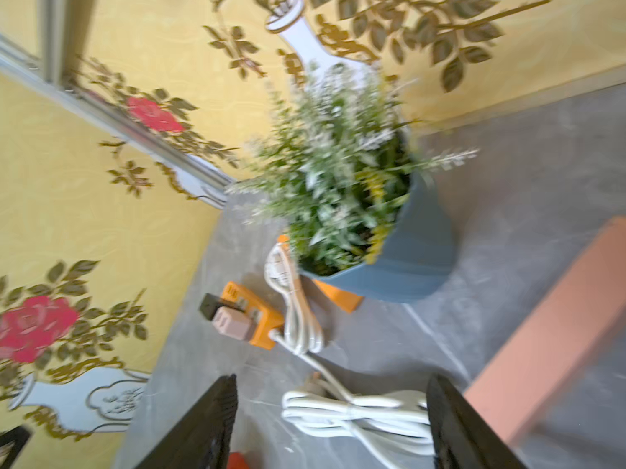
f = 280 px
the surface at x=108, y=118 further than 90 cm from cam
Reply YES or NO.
NO

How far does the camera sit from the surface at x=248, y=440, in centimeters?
around 37.1 cm

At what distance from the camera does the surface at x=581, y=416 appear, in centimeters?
around 17.9 cm

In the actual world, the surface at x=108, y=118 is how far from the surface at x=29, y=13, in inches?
around 8.1 in

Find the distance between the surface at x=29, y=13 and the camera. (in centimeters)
around 44.8 cm

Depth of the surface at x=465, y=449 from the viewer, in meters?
around 0.067 m

